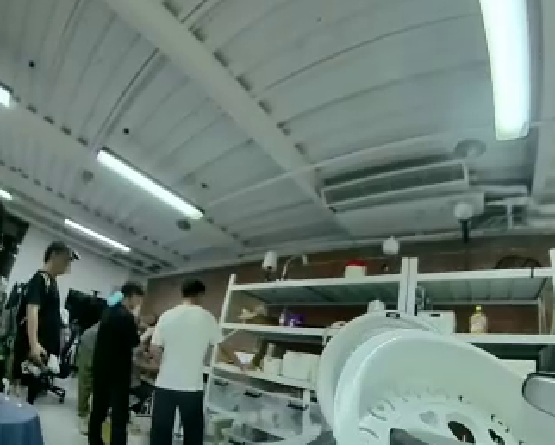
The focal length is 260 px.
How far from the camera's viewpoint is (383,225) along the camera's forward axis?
2.370m

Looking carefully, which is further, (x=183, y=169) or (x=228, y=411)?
(x=183, y=169)

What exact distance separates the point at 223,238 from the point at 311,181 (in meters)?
2.236

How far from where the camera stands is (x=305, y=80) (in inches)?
71.32

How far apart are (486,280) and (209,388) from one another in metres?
2.625

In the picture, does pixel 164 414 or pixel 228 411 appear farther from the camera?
pixel 228 411

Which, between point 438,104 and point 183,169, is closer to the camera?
point 438,104

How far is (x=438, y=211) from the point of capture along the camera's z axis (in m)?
1.956

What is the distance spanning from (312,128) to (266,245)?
6.881 feet

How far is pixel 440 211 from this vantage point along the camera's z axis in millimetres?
1949

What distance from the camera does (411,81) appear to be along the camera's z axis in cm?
154.0

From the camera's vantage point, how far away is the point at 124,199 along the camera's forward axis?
3816 mm

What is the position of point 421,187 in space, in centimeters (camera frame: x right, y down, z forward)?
(106.9, -32.3, 185.1)

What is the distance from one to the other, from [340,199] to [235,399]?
2000 millimetres

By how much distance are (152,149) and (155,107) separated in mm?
588

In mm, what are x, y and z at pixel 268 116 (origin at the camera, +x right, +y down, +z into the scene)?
(-94, -830, 2144)

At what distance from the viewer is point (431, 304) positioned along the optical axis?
189.1 centimetres

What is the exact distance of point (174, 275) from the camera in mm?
5403

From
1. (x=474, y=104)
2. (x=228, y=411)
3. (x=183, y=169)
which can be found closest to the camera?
(x=474, y=104)

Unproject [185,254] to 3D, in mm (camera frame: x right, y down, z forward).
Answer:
(-1803, 560, 5234)

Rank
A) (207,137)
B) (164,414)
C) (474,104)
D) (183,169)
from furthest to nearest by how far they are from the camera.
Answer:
(183,169)
(207,137)
(164,414)
(474,104)

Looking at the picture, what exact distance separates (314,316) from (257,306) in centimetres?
65.0

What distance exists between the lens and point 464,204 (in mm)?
1669
